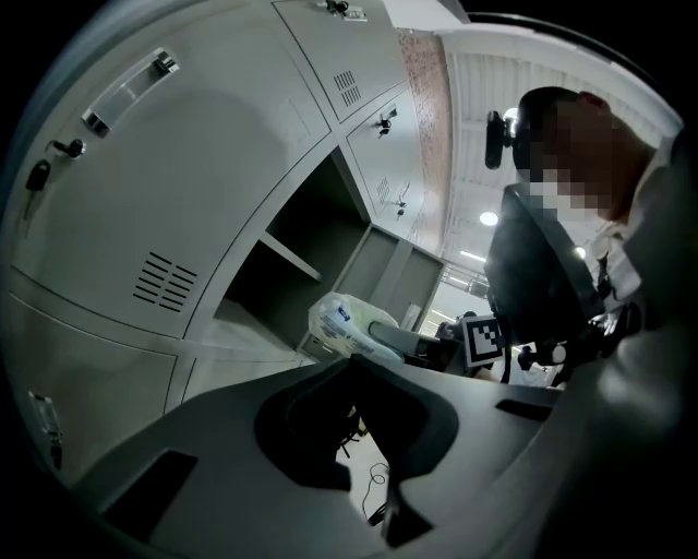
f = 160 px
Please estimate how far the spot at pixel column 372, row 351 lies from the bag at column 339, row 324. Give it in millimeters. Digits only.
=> 55
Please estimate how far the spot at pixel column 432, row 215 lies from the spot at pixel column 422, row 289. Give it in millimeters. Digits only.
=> 2894
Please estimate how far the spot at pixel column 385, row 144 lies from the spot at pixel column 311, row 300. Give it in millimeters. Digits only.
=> 485
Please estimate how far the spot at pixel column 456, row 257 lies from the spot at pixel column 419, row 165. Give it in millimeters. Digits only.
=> 4843
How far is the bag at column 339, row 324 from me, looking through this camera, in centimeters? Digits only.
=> 21.3
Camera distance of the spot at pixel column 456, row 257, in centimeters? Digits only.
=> 448.3
